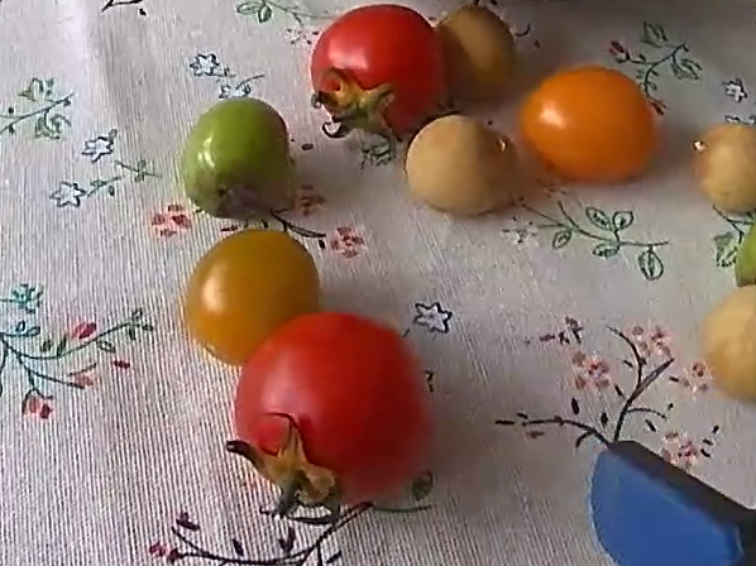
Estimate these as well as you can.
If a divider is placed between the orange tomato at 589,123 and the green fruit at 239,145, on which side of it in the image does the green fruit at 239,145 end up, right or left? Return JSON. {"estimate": "left"}
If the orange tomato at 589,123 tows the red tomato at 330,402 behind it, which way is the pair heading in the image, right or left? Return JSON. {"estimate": "right"}
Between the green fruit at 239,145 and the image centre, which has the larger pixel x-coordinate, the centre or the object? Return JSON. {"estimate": "the centre"}
